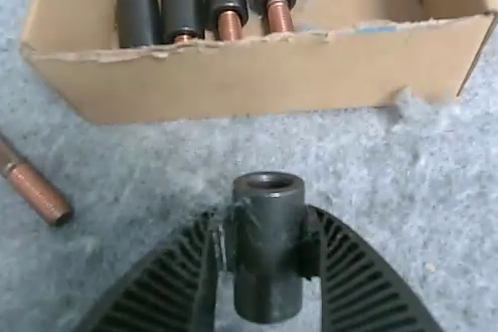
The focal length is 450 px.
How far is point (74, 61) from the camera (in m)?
0.142
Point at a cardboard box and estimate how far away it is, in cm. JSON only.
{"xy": [262, 79], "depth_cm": 15.6}
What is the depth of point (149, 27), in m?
0.187
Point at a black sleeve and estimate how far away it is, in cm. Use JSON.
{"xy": [267, 260], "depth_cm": 10.9}
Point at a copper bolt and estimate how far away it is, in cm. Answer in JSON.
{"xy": [10, 160], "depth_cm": 16.8}
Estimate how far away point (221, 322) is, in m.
0.144
